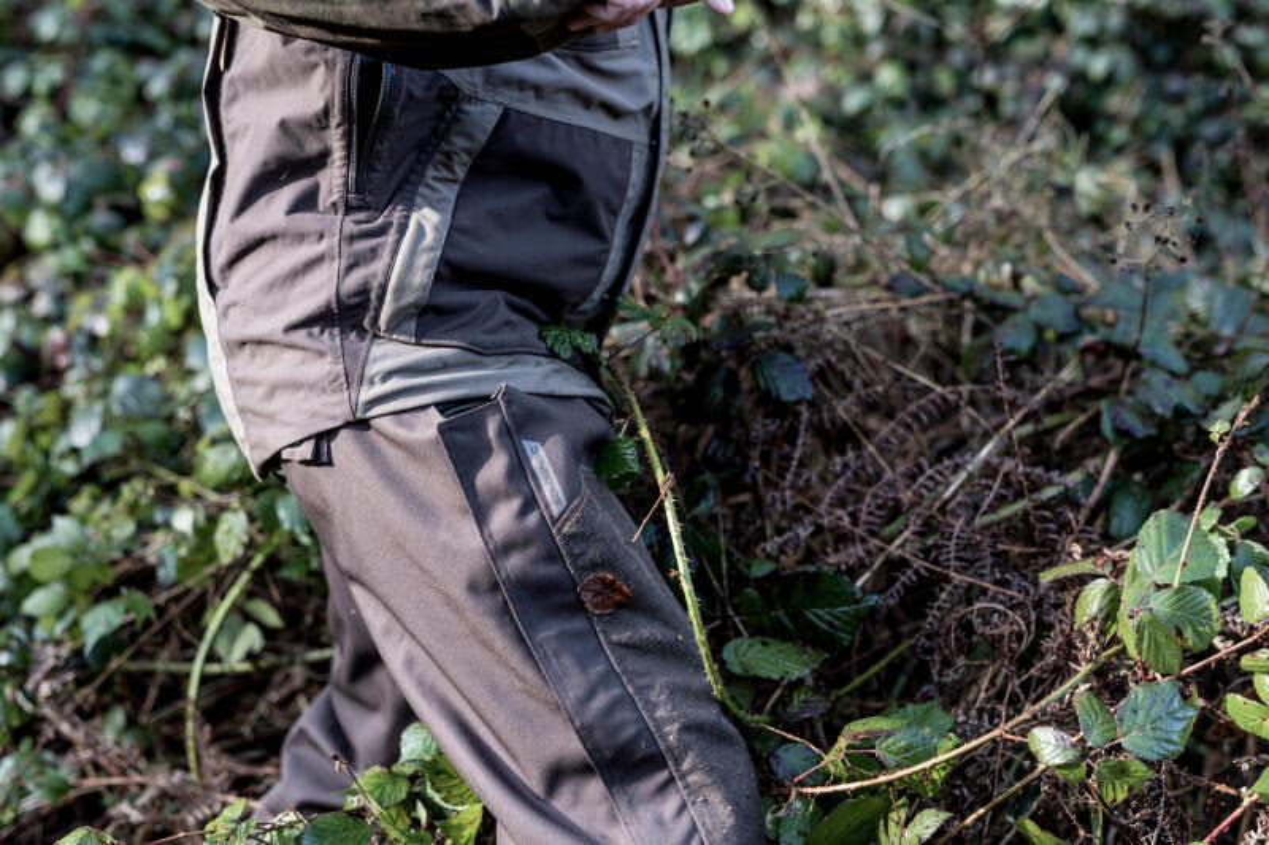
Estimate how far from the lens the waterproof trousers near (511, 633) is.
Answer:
around 1070 millimetres
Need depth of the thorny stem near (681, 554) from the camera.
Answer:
around 1161 millimetres
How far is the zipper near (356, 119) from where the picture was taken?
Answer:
around 1033 millimetres
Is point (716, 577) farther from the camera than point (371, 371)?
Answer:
yes
